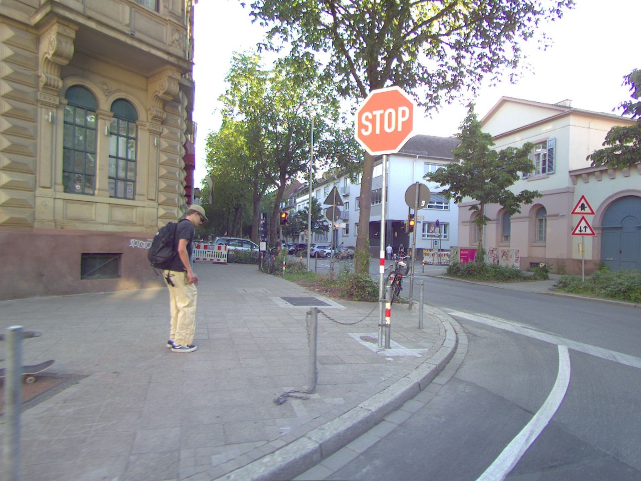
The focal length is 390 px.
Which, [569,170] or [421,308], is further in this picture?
[569,170]

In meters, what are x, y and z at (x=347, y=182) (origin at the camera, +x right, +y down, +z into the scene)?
(3.48, -7.22, 51.35)

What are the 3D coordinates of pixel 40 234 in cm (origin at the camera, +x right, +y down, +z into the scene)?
(-552, -12, 772)

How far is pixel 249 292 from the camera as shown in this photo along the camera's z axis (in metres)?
8.76

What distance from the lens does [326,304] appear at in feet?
26.3

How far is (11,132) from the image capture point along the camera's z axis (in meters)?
7.39

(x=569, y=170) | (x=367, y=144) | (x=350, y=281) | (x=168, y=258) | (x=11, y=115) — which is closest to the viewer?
(x=168, y=258)

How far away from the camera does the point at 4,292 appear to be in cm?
726

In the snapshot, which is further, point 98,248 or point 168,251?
point 98,248

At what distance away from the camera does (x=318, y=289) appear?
10.0 m

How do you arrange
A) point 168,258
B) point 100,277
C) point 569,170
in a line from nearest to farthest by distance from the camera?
point 168,258 < point 100,277 < point 569,170

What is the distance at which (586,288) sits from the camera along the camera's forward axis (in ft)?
45.0

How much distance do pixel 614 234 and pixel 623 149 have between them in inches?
383

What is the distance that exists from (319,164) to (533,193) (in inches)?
538

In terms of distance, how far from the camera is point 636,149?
1185cm

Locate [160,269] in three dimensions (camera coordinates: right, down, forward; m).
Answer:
(-1.83, 0.32, 4.49)

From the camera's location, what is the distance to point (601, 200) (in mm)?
20269

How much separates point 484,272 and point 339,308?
44.7 ft

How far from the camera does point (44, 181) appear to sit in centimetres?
783

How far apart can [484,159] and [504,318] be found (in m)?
12.9

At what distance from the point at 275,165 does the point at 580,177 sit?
19.0 m

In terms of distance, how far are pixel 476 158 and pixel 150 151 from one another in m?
15.3

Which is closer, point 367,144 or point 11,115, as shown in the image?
point 367,144
